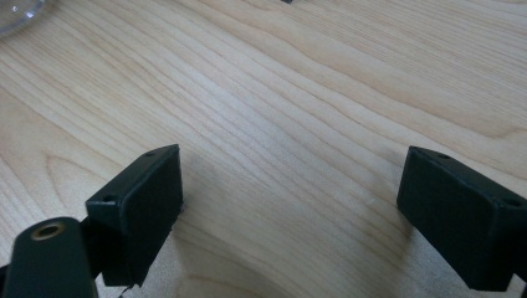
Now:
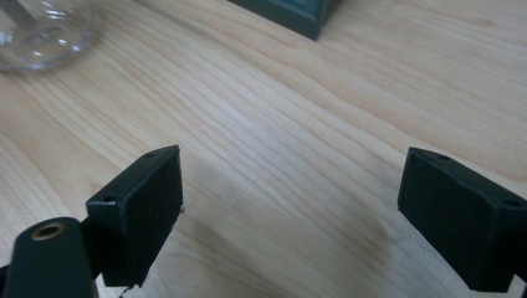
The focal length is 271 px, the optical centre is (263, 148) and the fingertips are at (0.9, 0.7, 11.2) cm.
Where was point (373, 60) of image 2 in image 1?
[349, 21]
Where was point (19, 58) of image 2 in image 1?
out of view
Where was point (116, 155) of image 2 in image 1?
[73, 125]
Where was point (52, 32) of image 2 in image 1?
out of view
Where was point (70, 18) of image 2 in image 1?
out of view
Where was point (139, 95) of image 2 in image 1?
[100, 63]
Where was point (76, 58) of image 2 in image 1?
[30, 26]
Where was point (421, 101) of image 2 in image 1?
[399, 61]
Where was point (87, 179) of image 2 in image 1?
[41, 150]
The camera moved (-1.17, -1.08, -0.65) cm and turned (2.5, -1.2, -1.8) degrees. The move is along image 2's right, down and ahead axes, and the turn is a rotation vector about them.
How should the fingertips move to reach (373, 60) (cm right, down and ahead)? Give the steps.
Same point in image 1: (349, 21)
Lens distortion: small
Without the rotation = (349, 21) rotated by (-2.5, 1.2, 1.8) degrees = (357, 37)
Shift in y = 37 - 60 = -23 px
Pixels from centre = 37 - 148 = -111 px
Depth = (focal length × move down - pixels from centre × move ahead) / shift = (271 × (-1.08) - (-111) × (-0.65)) / (-23) = (-292.68 - 72.15) / (-23) = -364.83 / (-23) = 15.9 cm
Right of the camera = (x - centre x) × depth / focal length = (373 - 263) × 15.9 / 271 = 6.5 cm
Down from the camera = (y - centre y) × depth / focal length = (60 - 148) × 15.9 / 271 = -5.2 cm
Offset = (right, down, depth) - fingertips = (6.5, -5.2, 15.9) - (0.9, 0.7, 11.2) = (5.6, -5.9, 4.7) cm
Between the fingers? no
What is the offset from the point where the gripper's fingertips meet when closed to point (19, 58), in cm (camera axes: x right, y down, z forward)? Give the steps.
Same point in image 1: out of view, so can't triangulate
Estimated depth ≈ 14.9 cm
Right of the camera = (x - centre x) × depth / focal length = (19 - 263) × 14.9 / 271 = -13.4 cm
Down from the camera = (y - centre y) × depth / focal length = (58 - 148) × 14.9 / 271 = -4.9 cm
Offset = (right, down, depth) - fingertips = (-13.4, -4.9, 14.9) - (0.9, 0.7, 11.2) = (-14.3, -5.6, 3.7) cm
Between the fingers? no
